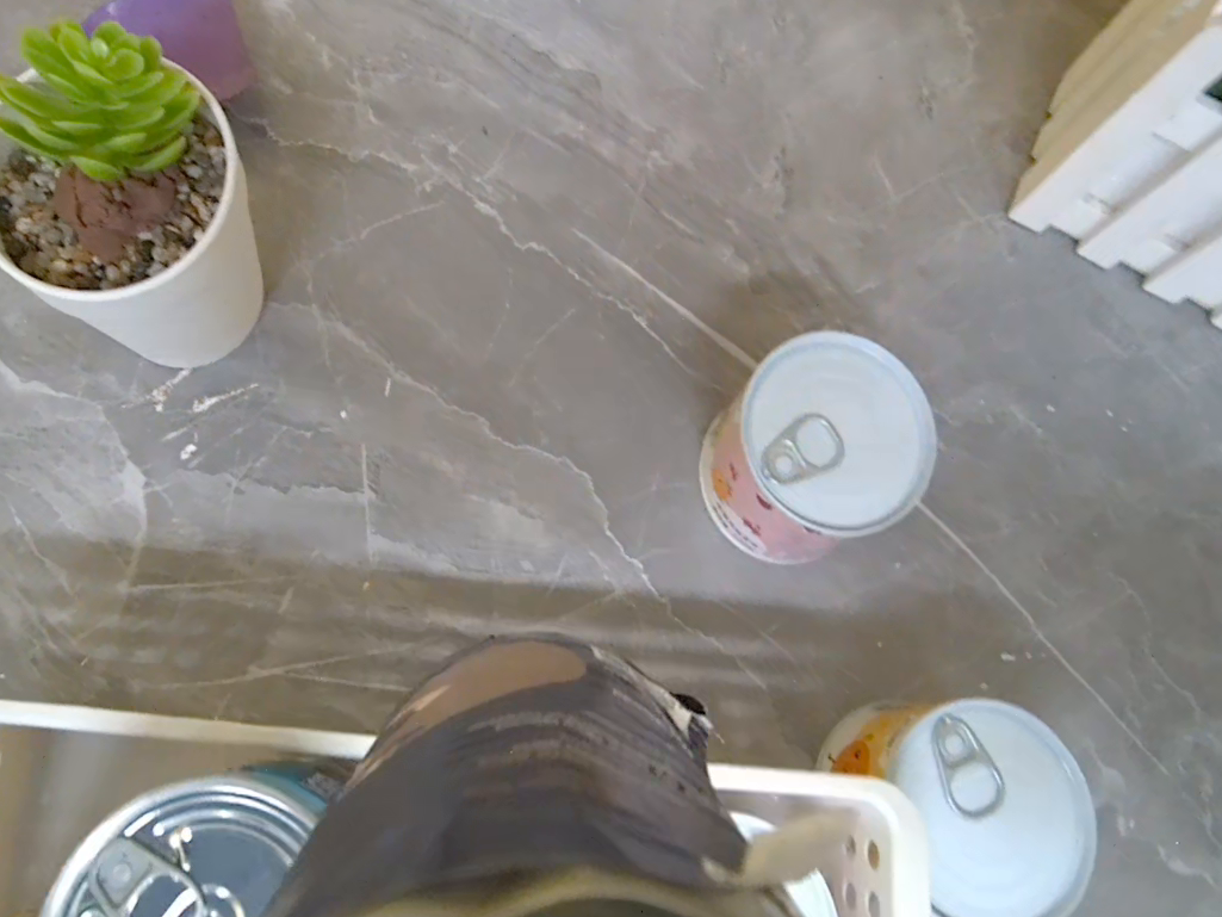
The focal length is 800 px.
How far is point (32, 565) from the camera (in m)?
0.336
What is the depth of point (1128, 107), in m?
0.327
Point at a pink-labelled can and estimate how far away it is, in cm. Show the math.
Pixel: (823, 446)
Edges: (767, 355), (857, 535)
Apparent span = sqrt((857 - 767)**2 + (535 - 355)**2) = 201 px
Real span ~ 7.3 cm
Depth = focal length * real span / apparent span = 800 * 7.3 / 201 = 29.1 cm
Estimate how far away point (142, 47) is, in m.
0.269
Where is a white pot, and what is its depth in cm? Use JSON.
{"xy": [179, 317], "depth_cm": 30.1}
